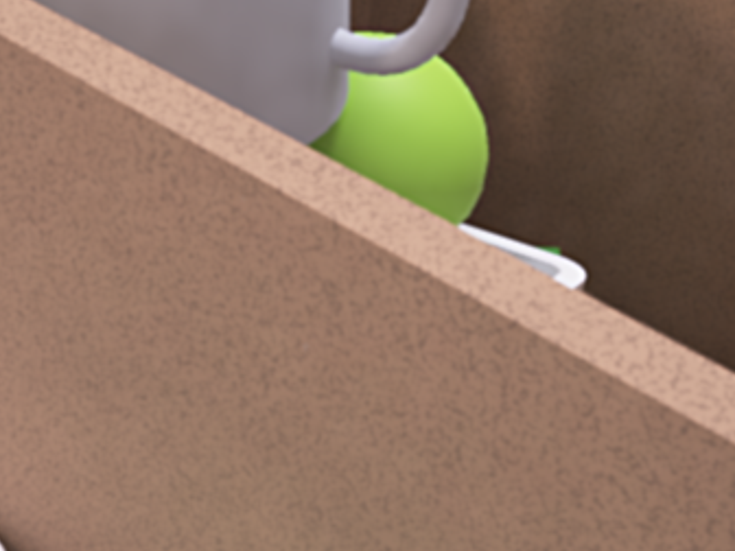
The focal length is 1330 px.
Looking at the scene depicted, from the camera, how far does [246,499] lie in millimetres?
317

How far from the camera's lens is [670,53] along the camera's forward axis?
475 mm

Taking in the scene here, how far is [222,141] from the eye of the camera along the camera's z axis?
25.9 cm

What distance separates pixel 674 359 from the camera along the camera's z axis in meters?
0.220

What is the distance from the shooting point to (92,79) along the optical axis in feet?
0.893

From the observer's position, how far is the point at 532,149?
1.771 feet
